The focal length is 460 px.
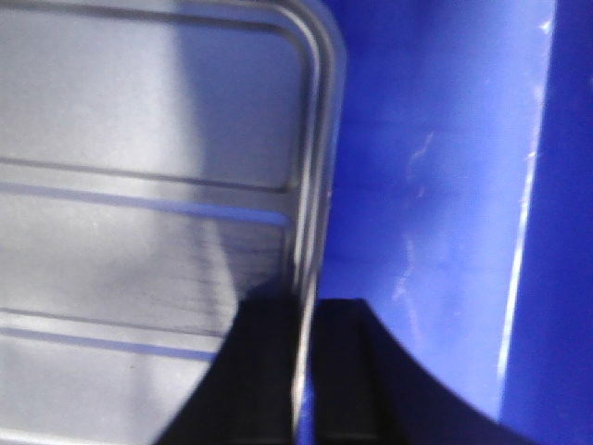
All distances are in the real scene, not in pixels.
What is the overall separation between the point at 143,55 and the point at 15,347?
0.280 feet

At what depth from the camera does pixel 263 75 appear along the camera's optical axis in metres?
0.102

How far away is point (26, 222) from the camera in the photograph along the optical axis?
0.376 feet

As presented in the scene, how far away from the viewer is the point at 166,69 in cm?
10.4

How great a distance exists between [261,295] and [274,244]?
0.013 m

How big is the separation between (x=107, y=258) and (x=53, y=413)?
4.9cm

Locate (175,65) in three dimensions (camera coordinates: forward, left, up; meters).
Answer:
(0.103, 0.027, 0.032)

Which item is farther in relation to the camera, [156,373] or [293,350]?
[156,373]

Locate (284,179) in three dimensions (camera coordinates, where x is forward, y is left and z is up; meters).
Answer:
(0.107, 0.003, 0.007)

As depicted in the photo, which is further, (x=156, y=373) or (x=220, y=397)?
(x=156, y=373)

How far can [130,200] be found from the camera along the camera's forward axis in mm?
112

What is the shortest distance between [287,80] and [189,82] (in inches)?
0.88

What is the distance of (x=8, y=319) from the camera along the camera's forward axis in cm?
12.2

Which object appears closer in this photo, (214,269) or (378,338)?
(378,338)

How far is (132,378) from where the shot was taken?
124 millimetres

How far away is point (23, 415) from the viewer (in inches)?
5.01

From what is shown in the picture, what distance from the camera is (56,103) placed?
0.352ft

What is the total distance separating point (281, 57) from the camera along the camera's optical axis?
10.1 centimetres

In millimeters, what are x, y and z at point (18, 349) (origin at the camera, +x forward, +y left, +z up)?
(124, 75, -38)
